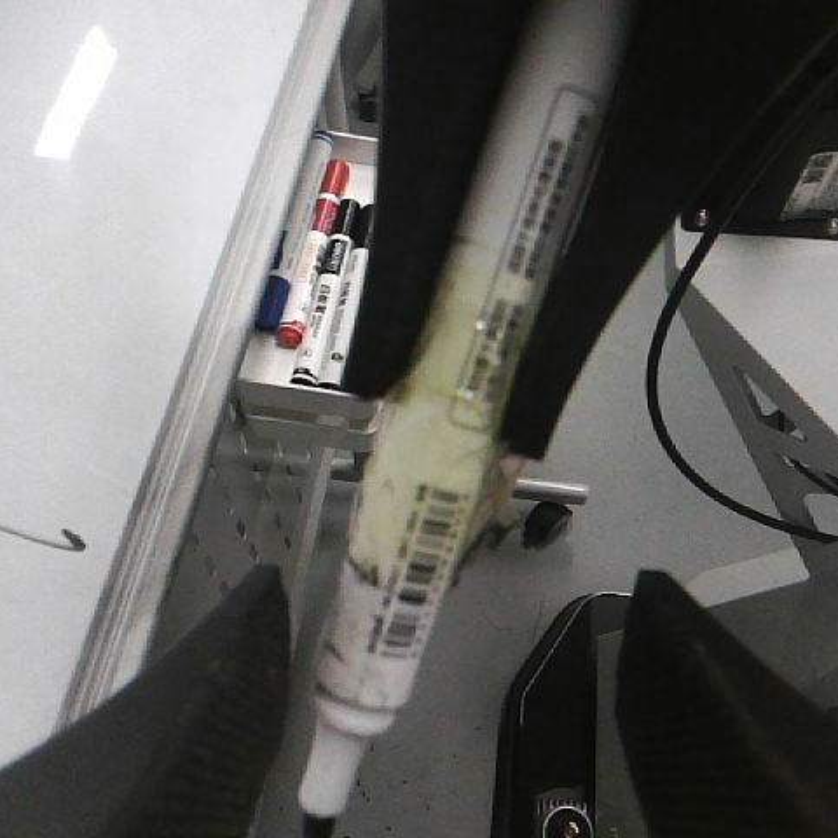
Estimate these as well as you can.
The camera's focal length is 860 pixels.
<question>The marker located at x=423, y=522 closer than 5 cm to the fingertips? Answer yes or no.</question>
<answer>Yes.</answer>
